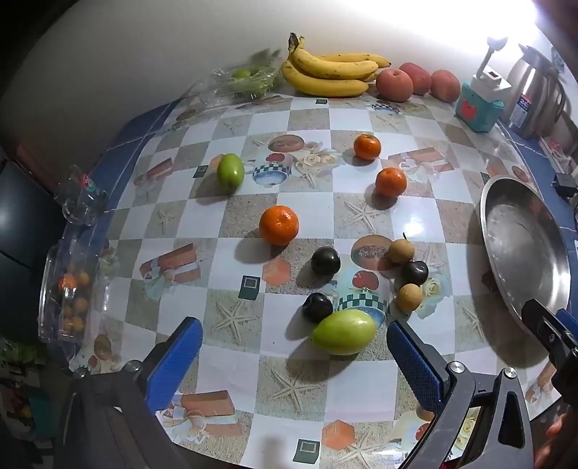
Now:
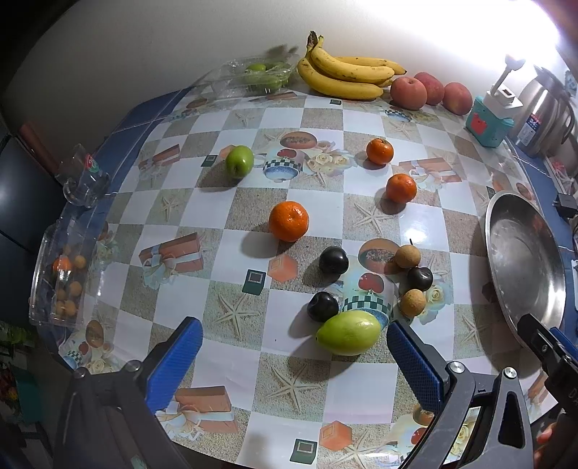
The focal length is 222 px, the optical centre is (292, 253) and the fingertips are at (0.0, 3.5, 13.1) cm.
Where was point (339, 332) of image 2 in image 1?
[335, 332]
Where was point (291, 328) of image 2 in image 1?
[287, 330]
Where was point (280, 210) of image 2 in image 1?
[269, 215]
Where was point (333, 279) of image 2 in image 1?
[327, 279]
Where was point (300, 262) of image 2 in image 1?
[293, 265]
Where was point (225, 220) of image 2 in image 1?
[219, 228]
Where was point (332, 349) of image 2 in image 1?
[328, 350]
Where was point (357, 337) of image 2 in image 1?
[353, 336]
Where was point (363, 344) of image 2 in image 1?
[360, 343]
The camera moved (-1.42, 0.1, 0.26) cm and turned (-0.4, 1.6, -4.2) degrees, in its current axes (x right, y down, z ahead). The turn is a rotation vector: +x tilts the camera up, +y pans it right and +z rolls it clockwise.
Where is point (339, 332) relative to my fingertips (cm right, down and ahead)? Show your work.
In image 1: (335, 332)
Lens distortion: too large to triangulate
Estimated depth ≈ 16.5 cm
Right of the camera ≈ 3.7 cm
Down from the camera ≈ 6.2 cm
From the fingertips = (right, down, depth) − fingertips = (3.7, 6.2, 16.5) − (0.0, 3.5, 13.1) = (3.7, 2.7, 3.4) cm
If I closed now, would that point be between the fingertips? no
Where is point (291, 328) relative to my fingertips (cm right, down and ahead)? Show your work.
In image 1: (287, 330)
Lens distortion: small
Corrected for the turn = (287, 330) rotated by (0.4, -1.6, 4.2) degrees = (275, 328)
Shift in x = 275 − 291 = -16 px
Pixels from centre = 275 − 292 = -17 px
Depth = (focal length × move right − pixels from centre × move ahead) / shift = (222 × (-1.42) − (-17) × 0.26) / (-16) = (-315.24 − (-4.42)) / (-16) = -310.82 / (-16) = 19.4 cm
Right of the camera ≈ -0.1 cm
Down from the camera ≈ 6.8 cm
From the fingertips = (right, down, depth) − fingertips = (-0.1, 6.8, 19.4) − (0.0, 3.5, 13.1) = (-0.1, 3.3, 6.3) cm
If I closed now, would that point be between the fingertips? no
